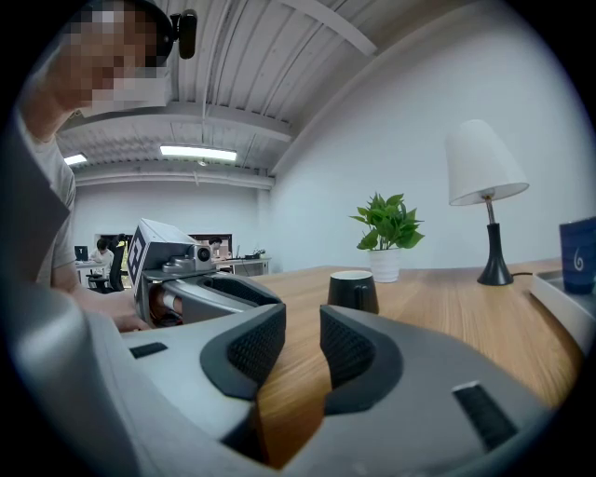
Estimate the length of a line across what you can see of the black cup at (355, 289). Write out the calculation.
Physical size ≈ 7.2 cm
Opposite edges: (328, 287), (376, 292)
Size in the image = √((376 - 328)² + (292 - 287)²) = 48 px
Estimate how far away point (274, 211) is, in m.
2.835
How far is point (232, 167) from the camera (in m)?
2.848
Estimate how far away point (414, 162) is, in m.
0.770
